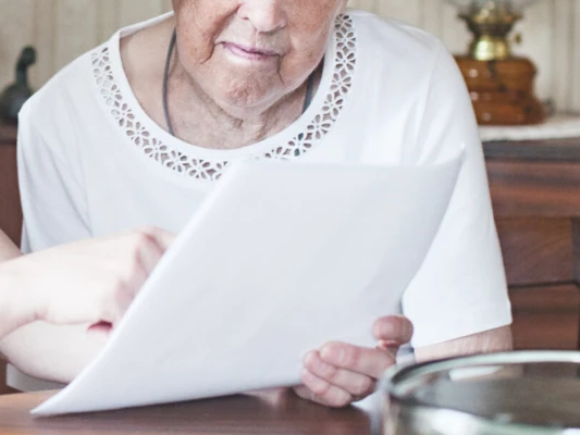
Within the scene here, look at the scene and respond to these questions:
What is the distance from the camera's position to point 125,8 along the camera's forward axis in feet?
11.4

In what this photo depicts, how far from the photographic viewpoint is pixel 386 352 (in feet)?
4.80

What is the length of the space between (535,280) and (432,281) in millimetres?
176

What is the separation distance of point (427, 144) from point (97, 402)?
743mm

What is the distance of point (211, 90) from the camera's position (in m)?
1.96

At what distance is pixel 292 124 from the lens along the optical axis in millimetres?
2000

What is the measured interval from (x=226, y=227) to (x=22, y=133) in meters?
0.93

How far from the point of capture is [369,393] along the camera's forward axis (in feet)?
4.83

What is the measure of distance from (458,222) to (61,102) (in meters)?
0.49

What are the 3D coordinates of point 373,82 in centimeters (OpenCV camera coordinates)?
(10, -16, 201)

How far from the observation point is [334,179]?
3.91ft

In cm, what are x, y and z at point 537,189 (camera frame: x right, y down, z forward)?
(41, -5, 299)

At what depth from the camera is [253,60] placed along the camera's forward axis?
1912 millimetres

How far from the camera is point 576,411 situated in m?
1.12

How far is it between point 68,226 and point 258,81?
294 millimetres

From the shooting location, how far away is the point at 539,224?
6.64ft

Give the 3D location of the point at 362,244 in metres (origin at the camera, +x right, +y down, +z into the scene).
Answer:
(0.05, 0.02, 1.27)

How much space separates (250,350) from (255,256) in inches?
6.2
